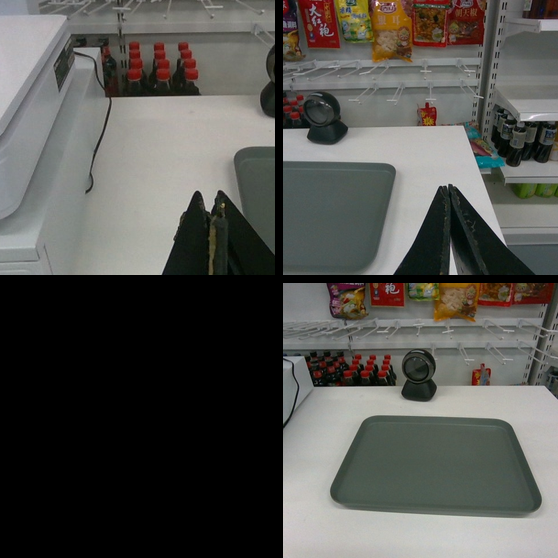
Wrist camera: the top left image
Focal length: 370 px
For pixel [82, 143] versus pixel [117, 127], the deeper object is pixel [117, 127].
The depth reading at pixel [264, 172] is 49 cm.
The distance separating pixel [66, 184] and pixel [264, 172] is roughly 27 cm.
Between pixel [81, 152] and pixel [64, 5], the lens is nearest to pixel [81, 152].
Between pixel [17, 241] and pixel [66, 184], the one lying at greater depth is pixel [66, 184].
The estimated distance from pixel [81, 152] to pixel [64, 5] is 70 cm.
